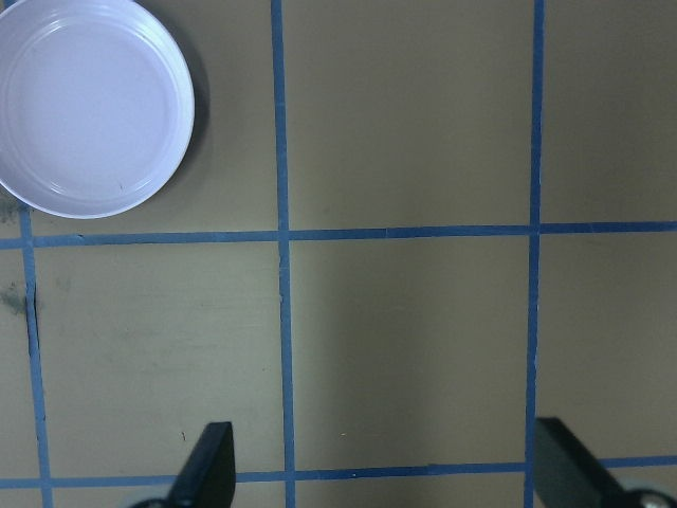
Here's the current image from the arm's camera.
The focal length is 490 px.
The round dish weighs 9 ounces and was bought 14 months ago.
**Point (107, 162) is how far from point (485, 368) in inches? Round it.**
16 in

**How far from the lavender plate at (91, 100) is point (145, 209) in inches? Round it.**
4 in

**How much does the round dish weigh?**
9 ounces

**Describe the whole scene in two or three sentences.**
The camera looks down at a tan surface divided into rectangles by blue lines. A round, pale dish sits in the upper left, partly cut off by the edge of the view. Two dark gripper fingers poke in from the bottom, and most of the surface is empty.

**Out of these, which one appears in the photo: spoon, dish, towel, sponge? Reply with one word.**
Dish

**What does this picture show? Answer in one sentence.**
It shows a round whitish dish on a tan surface marked with a grid of blue lines, with dark gripper fingers at the bottom edge.

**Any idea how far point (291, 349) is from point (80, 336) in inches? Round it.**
8 in

